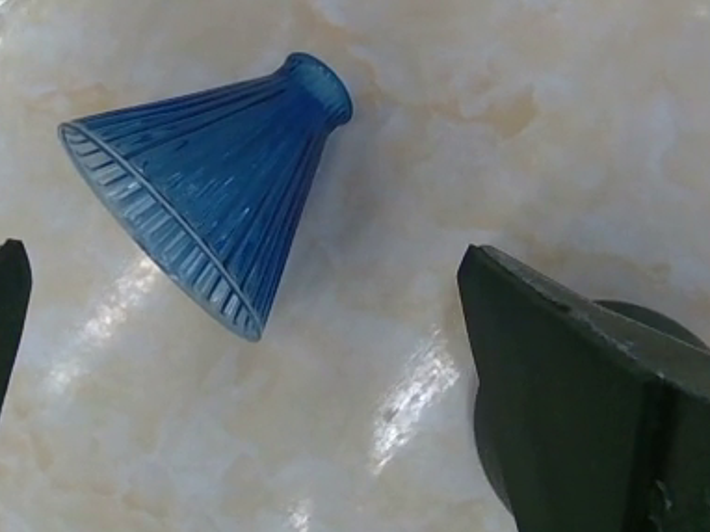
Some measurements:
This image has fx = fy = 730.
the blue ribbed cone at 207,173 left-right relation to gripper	left
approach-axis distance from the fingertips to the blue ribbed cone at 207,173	6 centimetres
